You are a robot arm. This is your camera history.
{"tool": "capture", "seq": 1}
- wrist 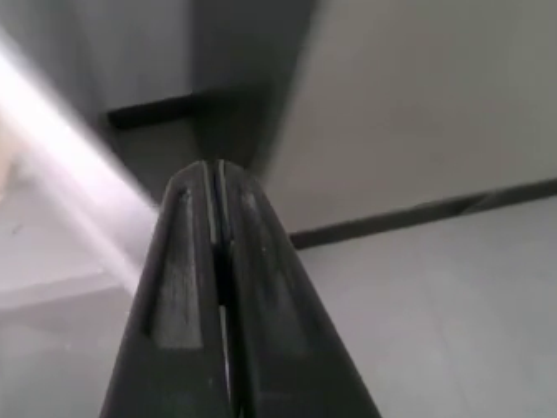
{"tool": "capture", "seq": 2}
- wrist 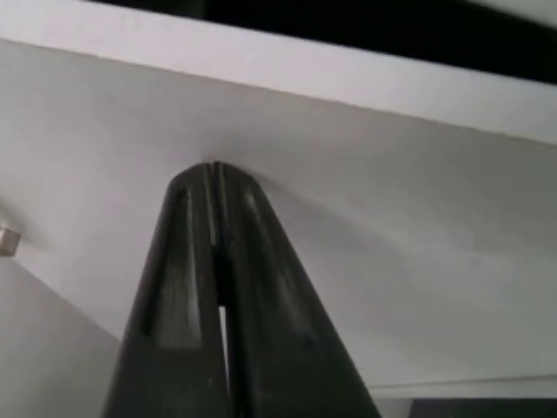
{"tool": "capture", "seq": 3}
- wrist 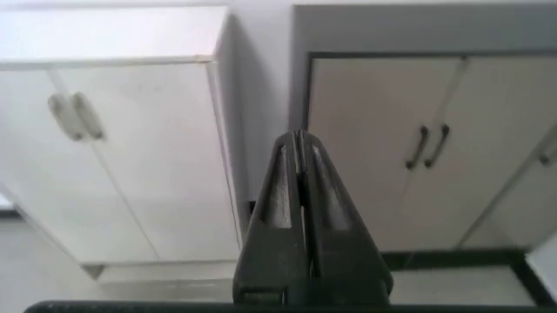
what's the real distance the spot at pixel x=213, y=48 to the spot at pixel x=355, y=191 Around 21.9 inches.
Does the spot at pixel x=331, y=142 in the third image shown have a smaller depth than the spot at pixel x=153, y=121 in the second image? No.
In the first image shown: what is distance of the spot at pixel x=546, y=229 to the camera Around 44.5 inches.
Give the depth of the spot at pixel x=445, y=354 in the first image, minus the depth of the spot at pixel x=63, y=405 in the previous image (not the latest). 6.5 inches.
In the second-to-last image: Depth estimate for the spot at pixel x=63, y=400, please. Around 34.7 inches.
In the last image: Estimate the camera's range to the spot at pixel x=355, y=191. Around 33.0 inches.
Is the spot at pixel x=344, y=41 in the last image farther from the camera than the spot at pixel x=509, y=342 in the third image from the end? No.
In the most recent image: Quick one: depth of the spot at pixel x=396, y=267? Around 45.2 inches.
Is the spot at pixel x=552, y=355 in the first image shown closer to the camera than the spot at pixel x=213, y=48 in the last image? No.
